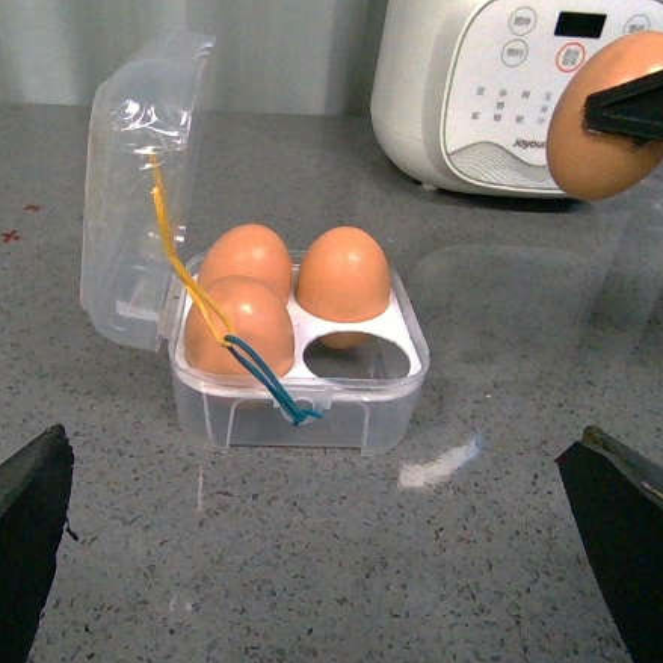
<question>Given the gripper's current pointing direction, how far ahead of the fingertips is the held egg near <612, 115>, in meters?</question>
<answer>about 0.127 meters</answer>
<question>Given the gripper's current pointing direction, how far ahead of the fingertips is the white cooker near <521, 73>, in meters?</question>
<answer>about 0.351 meters</answer>
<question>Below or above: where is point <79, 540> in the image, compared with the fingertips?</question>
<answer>below</answer>
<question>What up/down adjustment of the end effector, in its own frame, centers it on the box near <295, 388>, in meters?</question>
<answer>0.060 meters down</answer>
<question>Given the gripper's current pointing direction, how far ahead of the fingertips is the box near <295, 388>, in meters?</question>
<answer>about 0.099 meters</answer>
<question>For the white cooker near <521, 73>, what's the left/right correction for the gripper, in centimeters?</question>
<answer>16.4 centimeters right</answer>
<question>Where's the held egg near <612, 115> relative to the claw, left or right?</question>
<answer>right</answer>
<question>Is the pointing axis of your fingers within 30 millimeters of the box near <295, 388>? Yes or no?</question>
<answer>no</answer>
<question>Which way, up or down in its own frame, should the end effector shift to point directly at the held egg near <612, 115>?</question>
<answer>up</answer>
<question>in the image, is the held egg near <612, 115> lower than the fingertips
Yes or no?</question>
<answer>no</answer>
